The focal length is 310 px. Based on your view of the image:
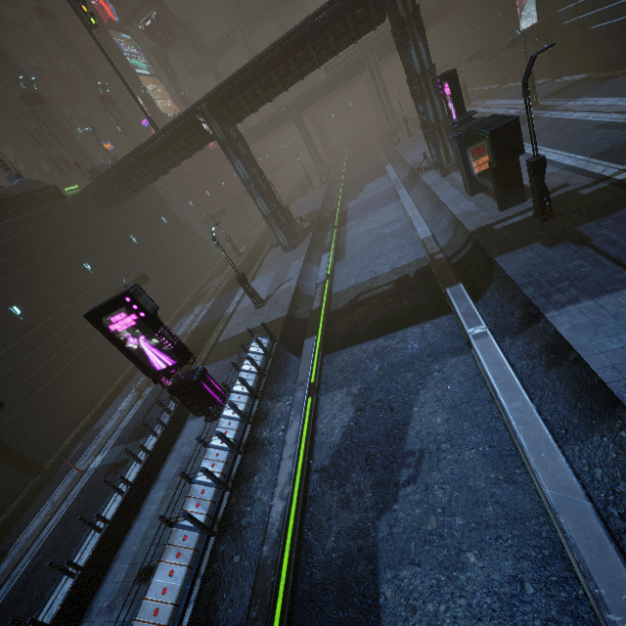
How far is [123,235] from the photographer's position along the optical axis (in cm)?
2806

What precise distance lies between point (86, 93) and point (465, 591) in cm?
6429

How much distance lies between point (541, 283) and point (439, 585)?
8799 mm

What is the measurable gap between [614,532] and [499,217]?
41.0ft

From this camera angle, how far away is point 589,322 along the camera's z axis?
26.6 ft

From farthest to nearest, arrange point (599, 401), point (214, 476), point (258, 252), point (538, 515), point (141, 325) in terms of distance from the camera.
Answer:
point (258, 252), point (141, 325), point (214, 476), point (599, 401), point (538, 515)

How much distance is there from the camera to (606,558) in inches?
200

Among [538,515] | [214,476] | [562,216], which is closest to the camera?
[538,515]

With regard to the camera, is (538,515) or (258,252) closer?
(538,515)

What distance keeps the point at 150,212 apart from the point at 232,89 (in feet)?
54.2

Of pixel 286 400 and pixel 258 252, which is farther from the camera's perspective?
pixel 258 252

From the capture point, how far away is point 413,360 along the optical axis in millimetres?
11594

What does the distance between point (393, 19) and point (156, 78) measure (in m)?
61.0

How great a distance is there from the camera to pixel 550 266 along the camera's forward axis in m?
10.4

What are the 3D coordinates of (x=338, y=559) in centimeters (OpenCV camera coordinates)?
(63, 602, 763)

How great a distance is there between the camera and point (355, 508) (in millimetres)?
8406

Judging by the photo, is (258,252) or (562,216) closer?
(562,216)

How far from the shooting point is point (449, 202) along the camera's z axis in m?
18.6

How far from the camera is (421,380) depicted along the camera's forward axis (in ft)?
35.1

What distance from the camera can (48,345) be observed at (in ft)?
64.2

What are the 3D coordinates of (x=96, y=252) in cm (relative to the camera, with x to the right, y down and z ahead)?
(-1733, -481, 2503)

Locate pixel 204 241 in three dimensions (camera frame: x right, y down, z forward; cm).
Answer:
(-1333, -886, 3859)

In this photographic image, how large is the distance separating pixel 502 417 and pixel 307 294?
13382mm
